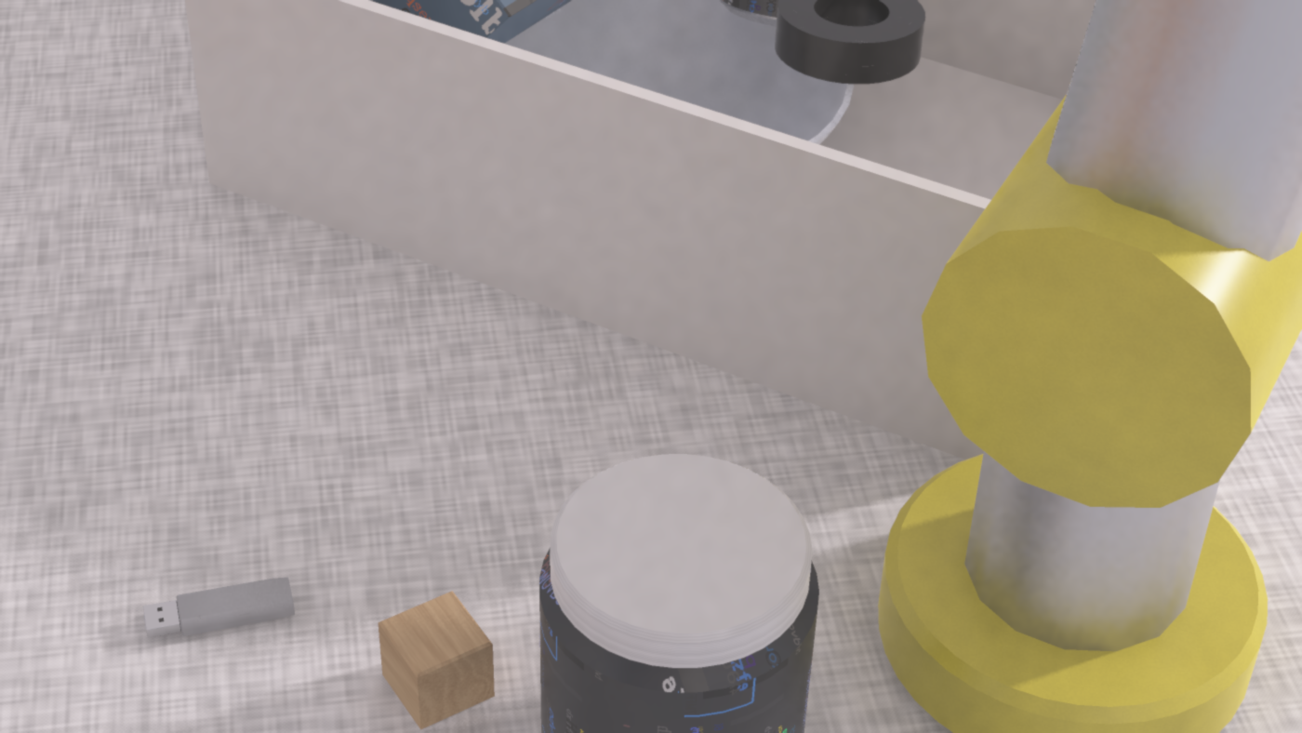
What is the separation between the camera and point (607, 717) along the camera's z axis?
0.660 meters

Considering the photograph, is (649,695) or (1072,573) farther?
(1072,573)

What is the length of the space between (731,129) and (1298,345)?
273 mm

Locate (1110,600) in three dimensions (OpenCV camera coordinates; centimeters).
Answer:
(15.2, 7.7, 72.0)

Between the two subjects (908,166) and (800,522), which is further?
(908,166)

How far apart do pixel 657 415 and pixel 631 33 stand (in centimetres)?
24.2

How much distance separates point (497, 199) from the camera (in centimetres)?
89.8

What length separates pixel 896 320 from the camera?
2.728ft

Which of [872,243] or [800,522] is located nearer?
[800,522]

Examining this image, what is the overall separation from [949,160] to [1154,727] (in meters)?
0.354

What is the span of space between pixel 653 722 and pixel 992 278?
16.6cm

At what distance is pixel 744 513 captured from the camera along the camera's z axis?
2.207 feet

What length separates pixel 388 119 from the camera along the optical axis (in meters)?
0.901

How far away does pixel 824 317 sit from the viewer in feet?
2.784

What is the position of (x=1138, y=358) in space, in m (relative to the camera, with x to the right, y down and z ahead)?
(0.140, -0.002, 0.627)

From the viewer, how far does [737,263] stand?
2.802ft

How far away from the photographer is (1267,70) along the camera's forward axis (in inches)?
22.72
